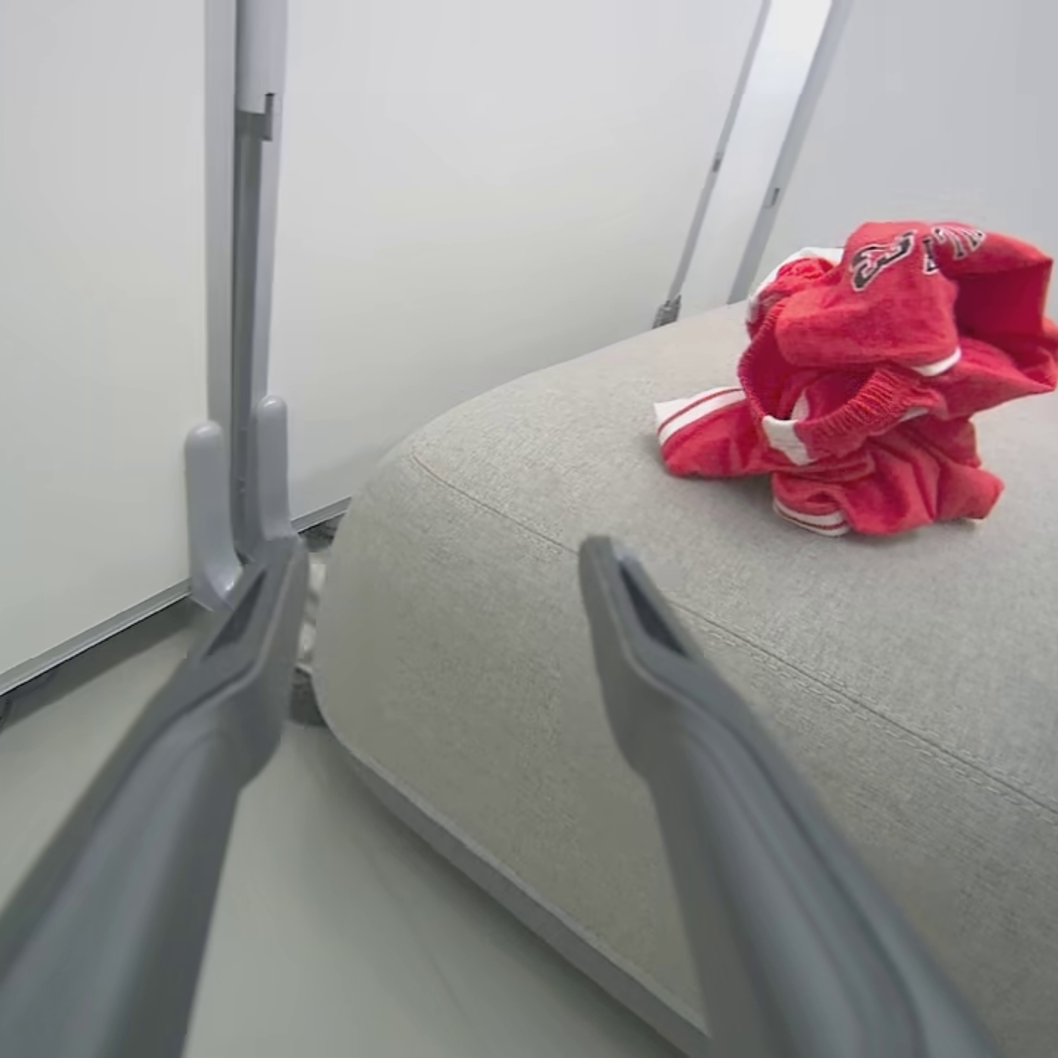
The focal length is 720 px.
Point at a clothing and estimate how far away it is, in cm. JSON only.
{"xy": [866, 397], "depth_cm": 32.4}
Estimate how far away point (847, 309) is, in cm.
32.9
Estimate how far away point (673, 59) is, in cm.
105.8
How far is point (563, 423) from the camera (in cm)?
46.5
